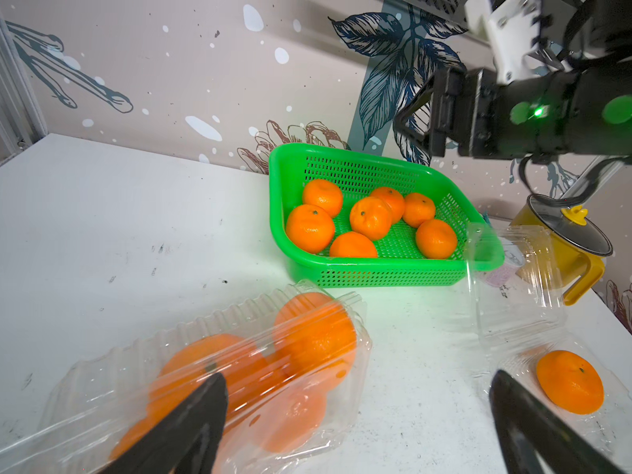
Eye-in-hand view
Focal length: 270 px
Would the hand remain short of the green basket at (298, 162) following a 60 cm forward move along its axis?
[1] No [2] Yes
-> 1
The green basket, relative to the gripper: left side or right side?
[1] right [2] left
-> 2
